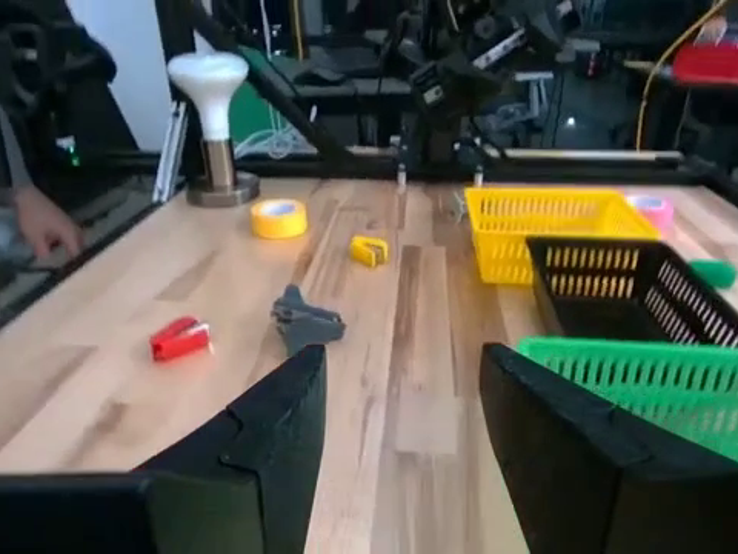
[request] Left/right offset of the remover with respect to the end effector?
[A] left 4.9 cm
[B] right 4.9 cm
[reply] [A] left 4.9 cm
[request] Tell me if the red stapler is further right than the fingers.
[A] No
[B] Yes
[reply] [A] No
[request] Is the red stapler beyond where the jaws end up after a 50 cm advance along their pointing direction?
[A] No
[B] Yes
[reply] [A] No
